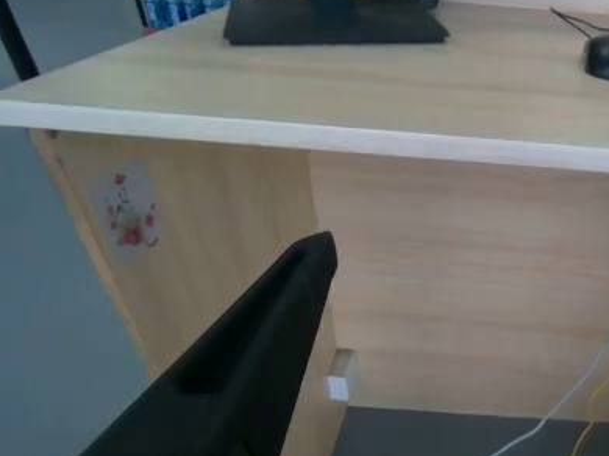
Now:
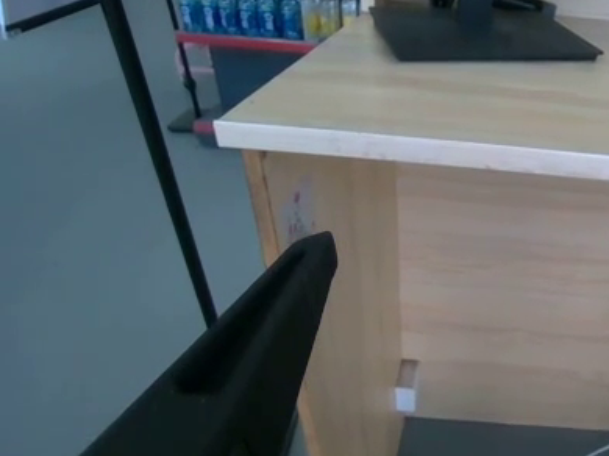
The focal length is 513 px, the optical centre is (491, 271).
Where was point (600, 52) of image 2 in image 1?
[447, 34]
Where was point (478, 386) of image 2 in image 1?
[413, 374]
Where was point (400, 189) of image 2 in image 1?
[314, 179]
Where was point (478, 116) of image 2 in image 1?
[260, 95]
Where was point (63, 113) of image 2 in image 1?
hidden
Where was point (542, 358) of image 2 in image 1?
[472, 346]
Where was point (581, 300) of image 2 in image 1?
[503, 288]
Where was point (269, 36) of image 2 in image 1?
hidden
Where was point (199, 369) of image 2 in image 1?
on the gripper
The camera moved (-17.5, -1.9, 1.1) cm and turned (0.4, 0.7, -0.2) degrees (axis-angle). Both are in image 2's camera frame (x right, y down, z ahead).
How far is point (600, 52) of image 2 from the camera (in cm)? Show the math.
Match in image 1: (447, 34)
Lens distortion: small
With the camera's turn undone = (447, 34) rotated by (-0.4, -0.7, 0.2) degrees = (442, 38)
Disparity in x = 442 - 600 = -158 px
Pixels from centre = 442 - 491 = -49 px
Depth = (focal length × move right - pixels from centre × move ahead) / disparity = (513 × (-17.5) - (-49) × 1.1) / (-158) = (-8977.5 - (-53.9)) / (-158) = -8923.6 / (-158) = 56.5 cm
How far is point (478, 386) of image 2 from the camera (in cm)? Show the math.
Match in image 1: (413, 374)
Lens distortion: small
With the camera's turn undone = (413, 374) rotated by (-0.4, -0.7, 0.2) degrees = (406, 378)
Disparity in x = 406 - 478 = -72 px
Pixels from centre = 406 - 491 = -85 px
Depth = (focal length × move right - pixels from centre × move ahead) / disparity = (513 × (-17.5) - (-85) × 1.1) / (-72) = (-8977.5 - (-93.5)) / (-72) = -8884 / (-72) = 123.4 cm
